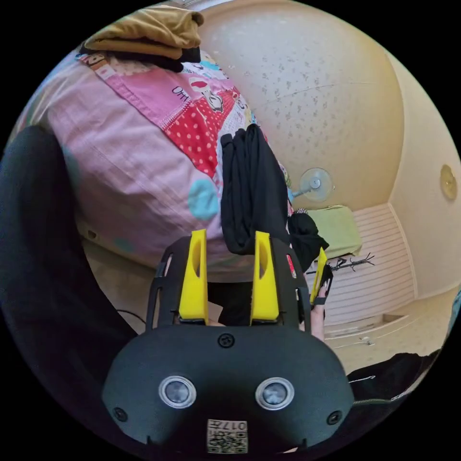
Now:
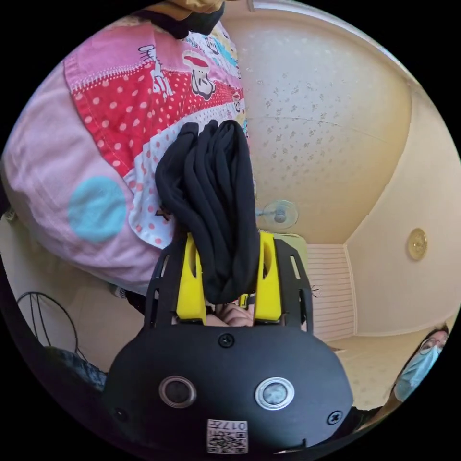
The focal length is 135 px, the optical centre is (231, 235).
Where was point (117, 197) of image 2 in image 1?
[212, 191]
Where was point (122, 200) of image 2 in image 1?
[215, 193]
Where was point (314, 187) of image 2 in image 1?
[339, 152]
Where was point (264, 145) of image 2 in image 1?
[278, 128]
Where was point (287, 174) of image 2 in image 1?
[310, 147]
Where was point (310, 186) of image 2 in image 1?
[336, 152]
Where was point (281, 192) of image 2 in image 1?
[310, 167]
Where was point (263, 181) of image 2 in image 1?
[290, 161]
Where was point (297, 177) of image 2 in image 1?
[321, 147]
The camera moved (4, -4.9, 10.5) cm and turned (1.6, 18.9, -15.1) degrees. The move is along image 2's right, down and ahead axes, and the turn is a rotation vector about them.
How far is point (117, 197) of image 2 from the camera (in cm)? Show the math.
Match in image 1: (212, 191)
Lens distortion: too large to triangulate
Depth by eye ≈ 11.7 cm
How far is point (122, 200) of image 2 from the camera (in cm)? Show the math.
Match in image 1: (215, 193)
Lens distortion: too large to triangulate
Depth by eye ≈ 12.5 cm
